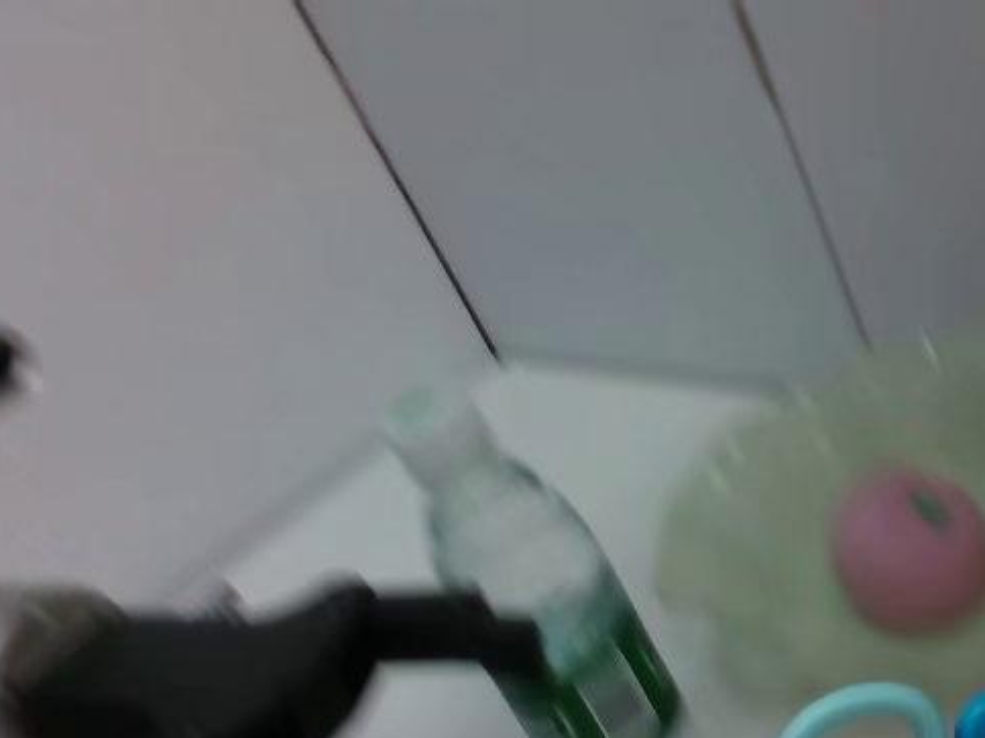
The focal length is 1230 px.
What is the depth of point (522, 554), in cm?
42.8
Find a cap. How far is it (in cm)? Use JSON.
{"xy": [436, 427], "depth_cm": 41.4}
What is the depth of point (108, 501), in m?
0.820
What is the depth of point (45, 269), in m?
0.776
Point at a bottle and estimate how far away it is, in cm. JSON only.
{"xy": [609, 726], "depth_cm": 45.6}
